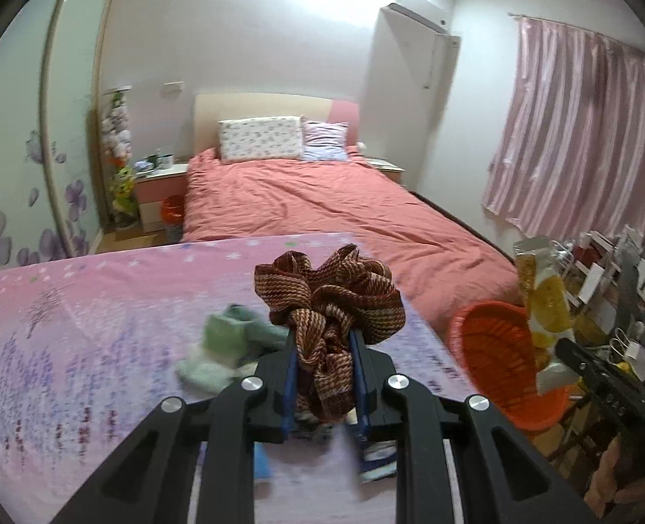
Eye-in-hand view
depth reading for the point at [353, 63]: 1.91 m
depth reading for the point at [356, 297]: 0.11 m
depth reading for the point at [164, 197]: 1.61 m
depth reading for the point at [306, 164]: 1.89 m
